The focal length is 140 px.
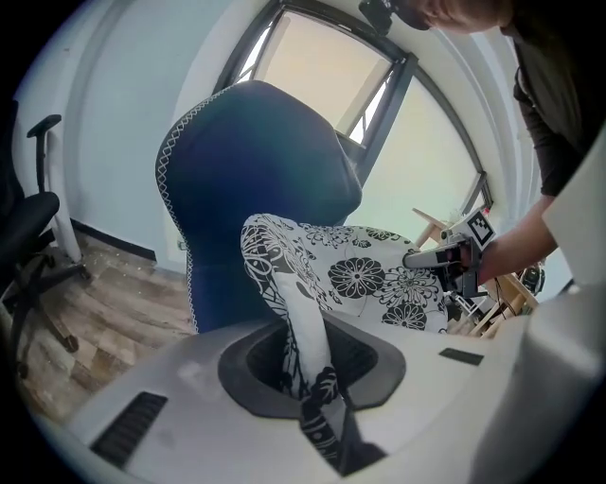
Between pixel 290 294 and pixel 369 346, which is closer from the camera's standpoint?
pixel 369 346

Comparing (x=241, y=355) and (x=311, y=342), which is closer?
(x=241, y=355)

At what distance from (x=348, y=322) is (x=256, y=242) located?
0.303 ft

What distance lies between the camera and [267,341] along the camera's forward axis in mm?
73

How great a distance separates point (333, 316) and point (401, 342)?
4.9 cm

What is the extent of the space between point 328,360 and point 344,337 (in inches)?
0.97

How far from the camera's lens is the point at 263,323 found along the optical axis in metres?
0.087

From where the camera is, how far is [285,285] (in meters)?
0.099

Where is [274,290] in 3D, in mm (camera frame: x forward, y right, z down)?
(99, -22, 36)

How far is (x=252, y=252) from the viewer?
0.359 ft

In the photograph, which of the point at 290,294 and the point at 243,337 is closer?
the point at 243,337

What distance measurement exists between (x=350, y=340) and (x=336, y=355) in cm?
2.0

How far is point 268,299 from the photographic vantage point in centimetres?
9.9

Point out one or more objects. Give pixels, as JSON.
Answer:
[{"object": "cushion", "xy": [349, 274]}]

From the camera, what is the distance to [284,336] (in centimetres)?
8.9

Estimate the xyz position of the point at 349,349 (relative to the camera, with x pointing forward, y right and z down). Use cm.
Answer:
(6.9, 2.7, 6.3)

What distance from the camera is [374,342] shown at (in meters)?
0.061

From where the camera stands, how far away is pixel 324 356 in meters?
0.079
